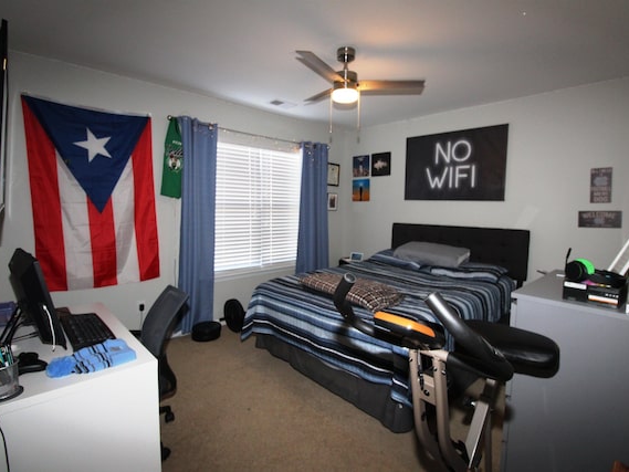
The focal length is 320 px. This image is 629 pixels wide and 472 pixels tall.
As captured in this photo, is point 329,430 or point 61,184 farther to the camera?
point 61,184

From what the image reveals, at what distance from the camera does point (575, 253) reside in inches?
121

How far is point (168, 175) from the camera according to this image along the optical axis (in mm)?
3340

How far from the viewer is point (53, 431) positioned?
1152 mm

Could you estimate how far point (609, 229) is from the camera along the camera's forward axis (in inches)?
114

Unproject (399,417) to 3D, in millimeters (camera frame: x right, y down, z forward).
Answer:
(531, 1126, 2000)

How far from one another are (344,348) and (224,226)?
7.23 feet

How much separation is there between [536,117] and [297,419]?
356 centimetres

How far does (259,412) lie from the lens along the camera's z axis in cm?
224

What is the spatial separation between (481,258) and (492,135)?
1.37 metres

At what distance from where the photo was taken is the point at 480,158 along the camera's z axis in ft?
11.9

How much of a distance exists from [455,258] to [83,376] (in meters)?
3.21

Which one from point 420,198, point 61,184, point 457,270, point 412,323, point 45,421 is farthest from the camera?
point 420,198

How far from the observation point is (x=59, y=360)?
1301 mm

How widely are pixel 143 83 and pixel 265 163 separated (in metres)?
1.52

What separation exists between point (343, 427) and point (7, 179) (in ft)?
10.2

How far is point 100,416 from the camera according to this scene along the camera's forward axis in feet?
4.08

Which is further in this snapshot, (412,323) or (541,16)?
(541,16)

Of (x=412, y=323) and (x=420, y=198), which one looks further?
(x=420, y=198)

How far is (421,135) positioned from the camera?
4.12m

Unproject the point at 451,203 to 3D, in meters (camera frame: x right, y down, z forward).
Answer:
(1.68, -0.39, 3.93)

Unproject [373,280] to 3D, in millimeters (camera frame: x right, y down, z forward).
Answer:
(562, 422, 3074)

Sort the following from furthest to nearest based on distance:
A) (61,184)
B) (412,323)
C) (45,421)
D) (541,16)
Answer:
(61,184)
(541,16)
(45,421)
(412,323)
